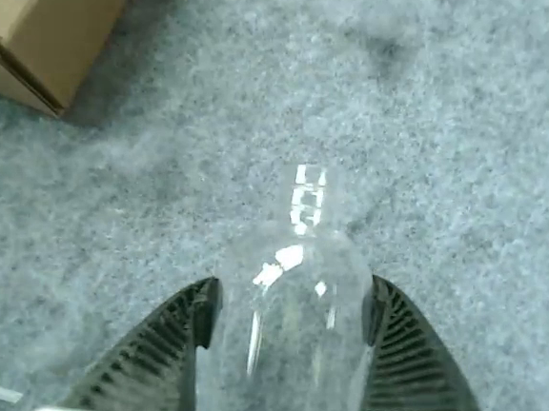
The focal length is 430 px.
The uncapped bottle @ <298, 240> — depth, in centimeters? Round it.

13 cm

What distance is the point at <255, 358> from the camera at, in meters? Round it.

0.13 m

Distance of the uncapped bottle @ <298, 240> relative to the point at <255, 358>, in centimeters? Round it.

4 cm

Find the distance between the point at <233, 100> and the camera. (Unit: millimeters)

157 mm

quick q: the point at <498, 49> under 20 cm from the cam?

yes

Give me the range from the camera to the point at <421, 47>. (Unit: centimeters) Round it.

16 cm

